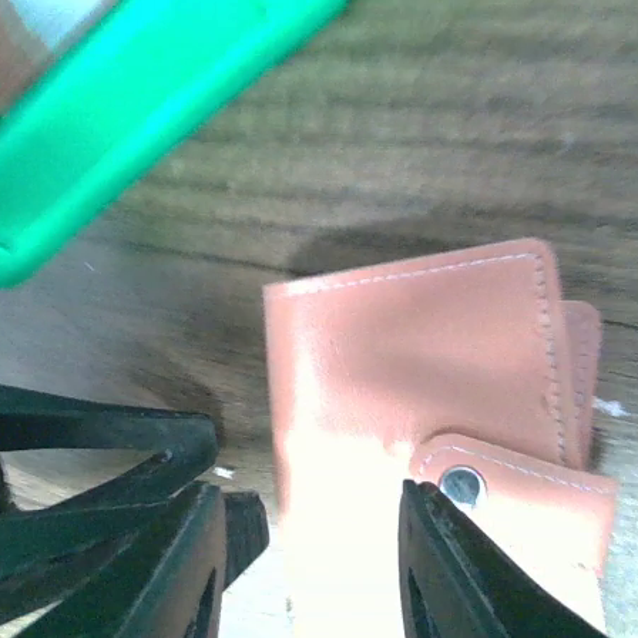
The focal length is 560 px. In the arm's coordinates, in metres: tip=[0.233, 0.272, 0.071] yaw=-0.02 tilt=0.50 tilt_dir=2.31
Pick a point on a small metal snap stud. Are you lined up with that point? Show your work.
Small metal snap stud: at (463, 483)
Spot straight below the gripper: (369, 449)
Gap right in the picture ≈ 0.022 m
Gap up in the picture ≈ -0.005 m
Picture right, in the arm's axes = (cos(yaw), sin(yaw)) = (cos(-0.02), sin(-0.02)) = (1.000, -0.020)
Picture up, in the arm's axes = (-sin(yaw), cos(yaw)) = (0.020, 1.000)
Move = gap right × picture right + gap up × picture up = 0.022 × (1.000, -0.020) + (-0.005) × (0.020, 1.000) = (0.022, -0.005) m
Goal = tip + move = (0.233, 0.272) + (0.022, -0.005) = (0.255, 0.267) m
Distance to move = √(0.022² + (-0.005)²) = 0.023 m
Lined up (within 0.02 m)? 0.023 ≥ 0.02, so no
